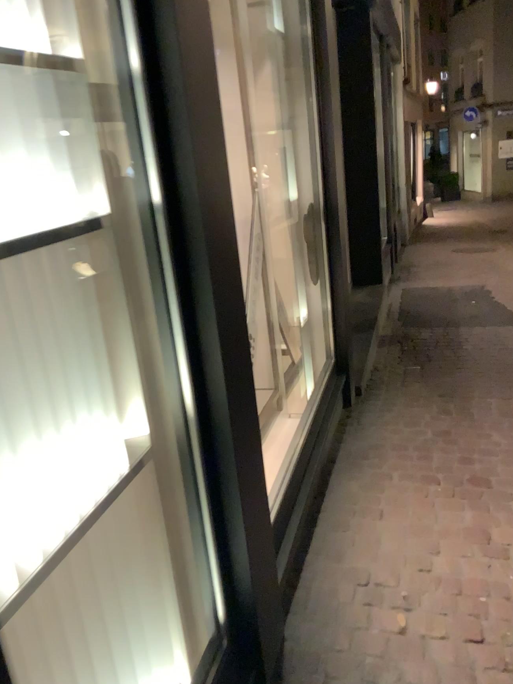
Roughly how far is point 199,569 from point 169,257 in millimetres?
800

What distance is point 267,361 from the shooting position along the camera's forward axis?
3.65 metres

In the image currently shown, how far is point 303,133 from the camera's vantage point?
10.7 ft

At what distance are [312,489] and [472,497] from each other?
658 millimetres

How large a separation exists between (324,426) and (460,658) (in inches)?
54.0

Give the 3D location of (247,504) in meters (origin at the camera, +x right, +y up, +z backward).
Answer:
(-0.03, -0.43, -1.68)

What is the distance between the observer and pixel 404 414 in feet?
11.6

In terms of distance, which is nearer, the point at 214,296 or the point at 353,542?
the point at 214,296

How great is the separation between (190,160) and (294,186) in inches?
85.8

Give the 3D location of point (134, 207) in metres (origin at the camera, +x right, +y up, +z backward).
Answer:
(-0.27, 0.30, -1.39)

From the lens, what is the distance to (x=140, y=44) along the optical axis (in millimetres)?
1265

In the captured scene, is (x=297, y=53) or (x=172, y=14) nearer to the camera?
(x=172, y=14)

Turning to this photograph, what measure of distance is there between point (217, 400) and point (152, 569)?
101cm

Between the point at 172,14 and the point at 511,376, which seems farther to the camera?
the point at 511,376

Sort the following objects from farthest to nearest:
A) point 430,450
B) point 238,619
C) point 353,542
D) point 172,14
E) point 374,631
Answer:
point 430,450, point 353,542, point 374,631, point 238,619, point 172,14

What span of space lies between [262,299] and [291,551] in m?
1.65

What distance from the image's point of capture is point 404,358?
456 cm

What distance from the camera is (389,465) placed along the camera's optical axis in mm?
2943

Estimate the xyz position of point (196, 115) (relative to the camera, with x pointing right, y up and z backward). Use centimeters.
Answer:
(-13, 49, -136)

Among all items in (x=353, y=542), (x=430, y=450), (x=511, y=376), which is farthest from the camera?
(x=511, y=376)

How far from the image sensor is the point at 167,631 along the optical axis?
2041 mm

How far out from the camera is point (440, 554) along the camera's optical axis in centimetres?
223

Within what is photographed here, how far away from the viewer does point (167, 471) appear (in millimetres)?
1544
